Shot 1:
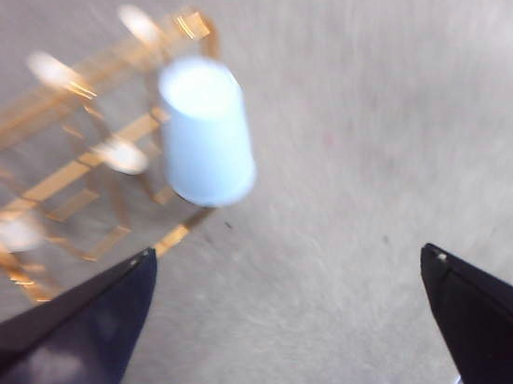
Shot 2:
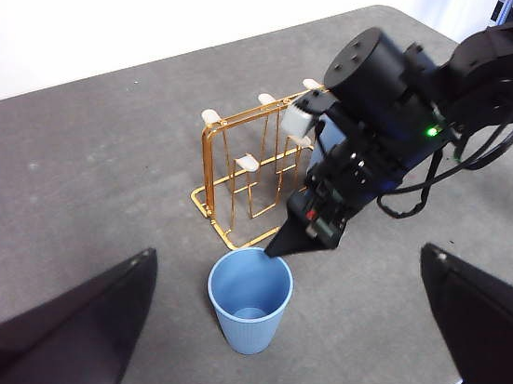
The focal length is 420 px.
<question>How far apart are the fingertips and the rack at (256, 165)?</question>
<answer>About 0.357 metres.</answer>
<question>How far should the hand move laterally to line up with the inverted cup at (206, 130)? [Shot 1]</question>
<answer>Left: 0.064 metres.</answer>
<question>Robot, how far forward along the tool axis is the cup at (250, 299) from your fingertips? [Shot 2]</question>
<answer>About 0.295 metres.</answer>
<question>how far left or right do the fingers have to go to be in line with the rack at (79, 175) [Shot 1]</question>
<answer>Left: 0.217 metres.</answer>
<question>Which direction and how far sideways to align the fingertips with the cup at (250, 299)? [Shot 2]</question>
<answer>Left: 0.046 metres.</answer>
